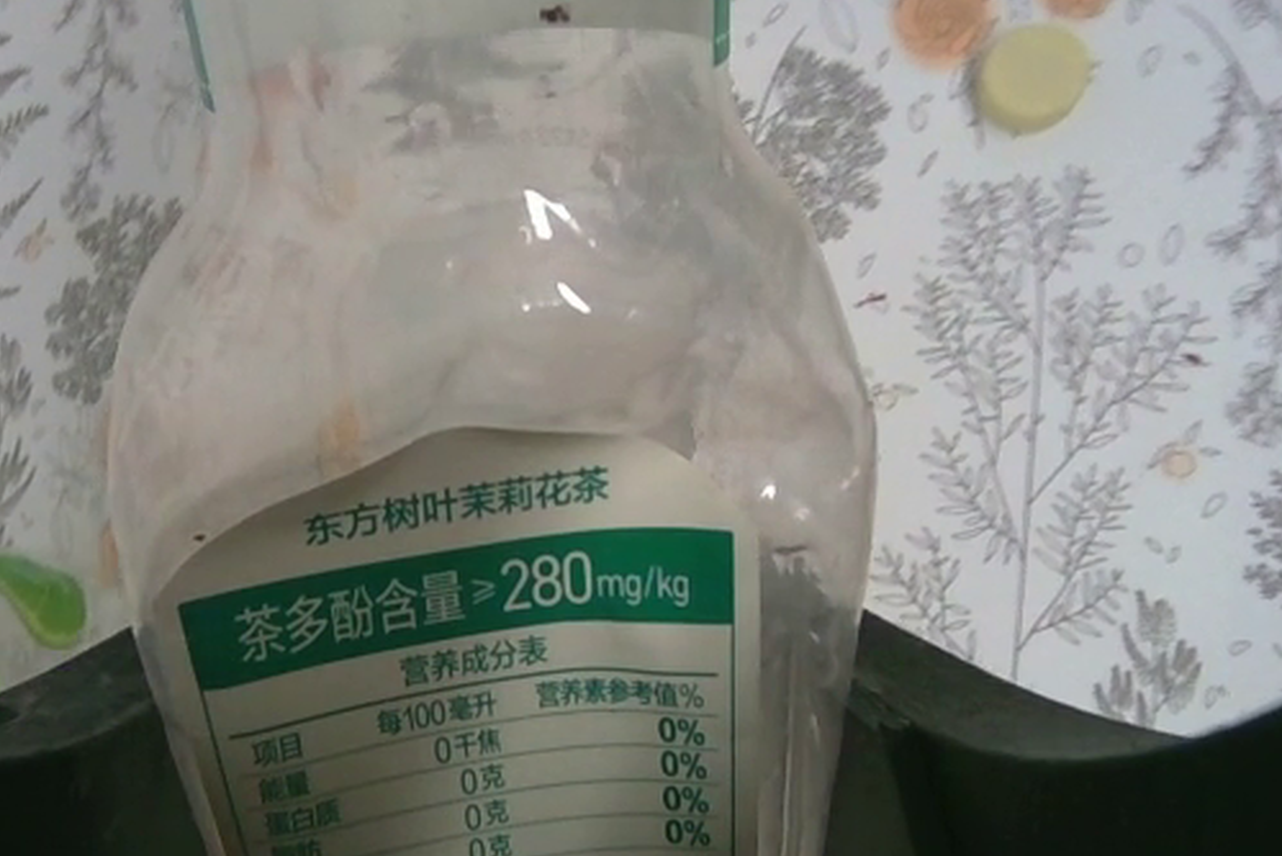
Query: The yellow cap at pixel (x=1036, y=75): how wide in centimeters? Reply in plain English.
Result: In reality, the yellow cap at pixel (x=1036, y=75) is 3.2 centimeters wide.
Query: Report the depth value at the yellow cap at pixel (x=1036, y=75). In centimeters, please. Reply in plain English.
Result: The camera is separated from the yellow cap at pixel (x=1036, y=75) by 29.9 centimeters.
